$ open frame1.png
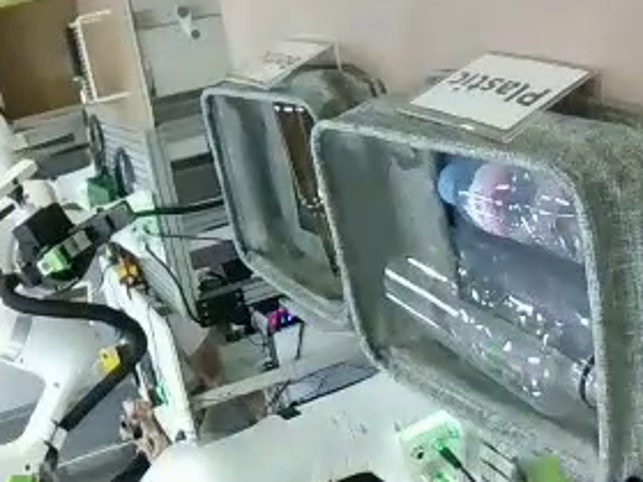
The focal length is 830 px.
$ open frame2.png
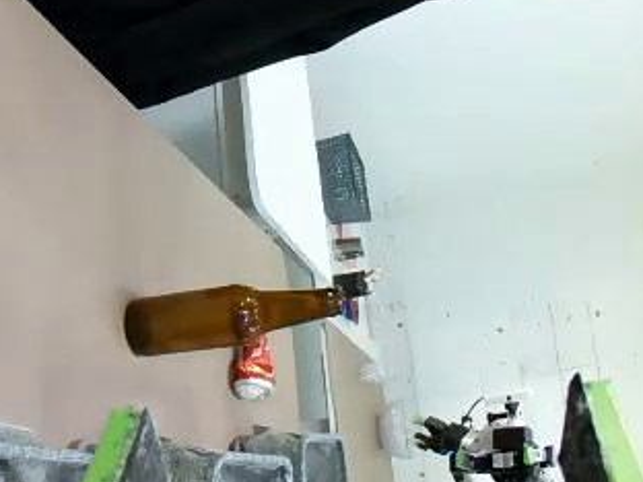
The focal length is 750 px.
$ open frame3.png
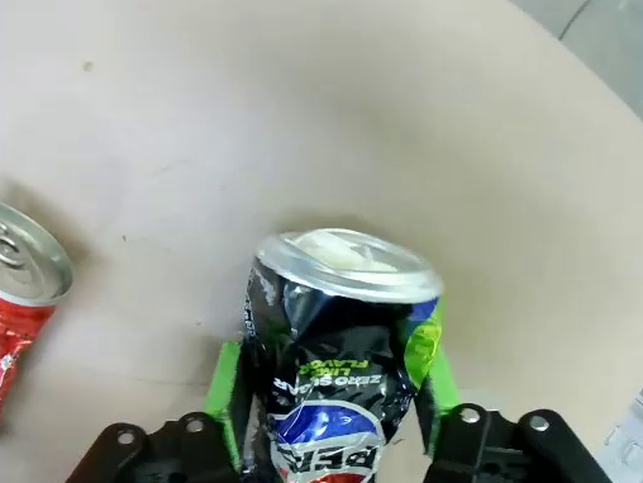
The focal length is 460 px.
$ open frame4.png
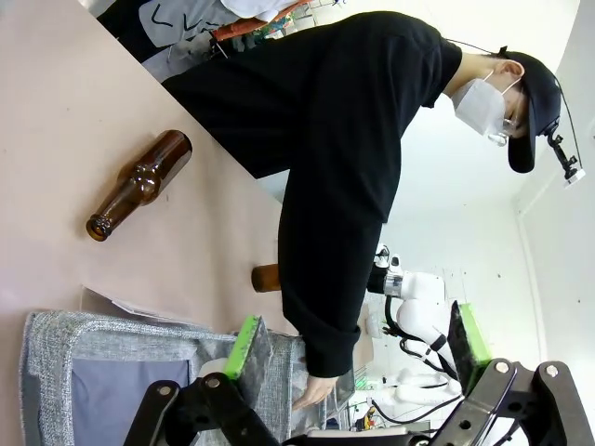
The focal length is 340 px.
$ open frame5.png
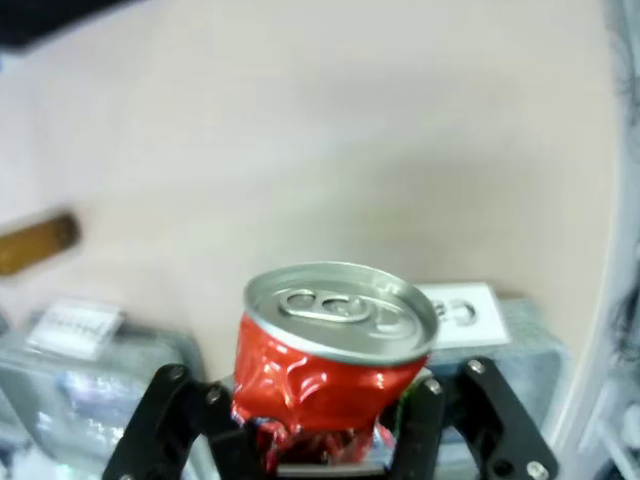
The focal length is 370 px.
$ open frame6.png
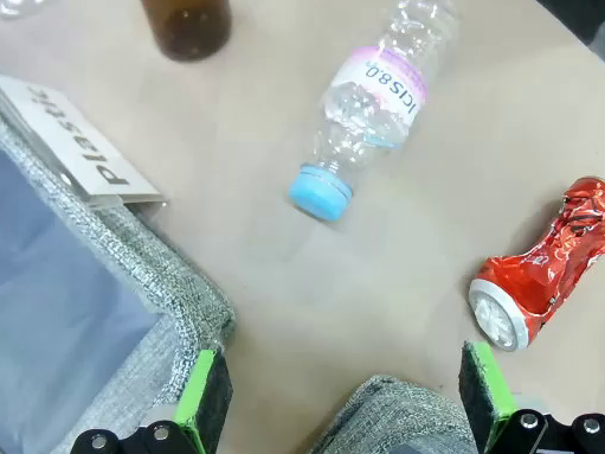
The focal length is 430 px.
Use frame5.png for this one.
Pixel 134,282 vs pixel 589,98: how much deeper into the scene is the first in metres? 0.11
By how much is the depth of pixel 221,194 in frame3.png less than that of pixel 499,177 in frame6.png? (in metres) 0.12
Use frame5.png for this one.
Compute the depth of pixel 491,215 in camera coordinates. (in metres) 0.31
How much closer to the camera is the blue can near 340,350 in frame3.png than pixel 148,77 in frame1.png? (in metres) 2.06
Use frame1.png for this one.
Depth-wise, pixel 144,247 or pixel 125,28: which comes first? pixel 125,28
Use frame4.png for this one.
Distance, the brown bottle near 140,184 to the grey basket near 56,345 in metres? 0.20
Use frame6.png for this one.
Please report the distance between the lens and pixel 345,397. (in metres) 0.24
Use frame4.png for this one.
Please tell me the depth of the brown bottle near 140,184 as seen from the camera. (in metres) 0.33
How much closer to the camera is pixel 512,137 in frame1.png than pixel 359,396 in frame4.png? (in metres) 1.47
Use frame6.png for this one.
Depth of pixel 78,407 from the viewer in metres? 0.22
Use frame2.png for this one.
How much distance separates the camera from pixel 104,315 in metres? 0.61
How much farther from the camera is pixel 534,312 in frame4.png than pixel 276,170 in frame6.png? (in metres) 2.60
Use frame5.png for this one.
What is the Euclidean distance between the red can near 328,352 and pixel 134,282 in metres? 0.35
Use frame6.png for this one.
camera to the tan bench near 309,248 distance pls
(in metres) 0.26
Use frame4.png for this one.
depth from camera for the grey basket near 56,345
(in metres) 0.18
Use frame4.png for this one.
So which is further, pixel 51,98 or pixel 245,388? pixel 51,98
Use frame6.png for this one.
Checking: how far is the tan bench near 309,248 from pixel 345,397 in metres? 0.09
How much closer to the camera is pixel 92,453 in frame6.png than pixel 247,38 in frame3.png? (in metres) 0.06
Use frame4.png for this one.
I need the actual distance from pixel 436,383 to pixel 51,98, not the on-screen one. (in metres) 2.60
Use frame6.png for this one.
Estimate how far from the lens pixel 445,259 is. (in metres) 0.26
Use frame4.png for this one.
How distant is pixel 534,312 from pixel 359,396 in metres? 2.31
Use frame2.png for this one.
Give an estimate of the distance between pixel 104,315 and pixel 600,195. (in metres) 3.53
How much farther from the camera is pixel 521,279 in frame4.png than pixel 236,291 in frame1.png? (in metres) 0.50
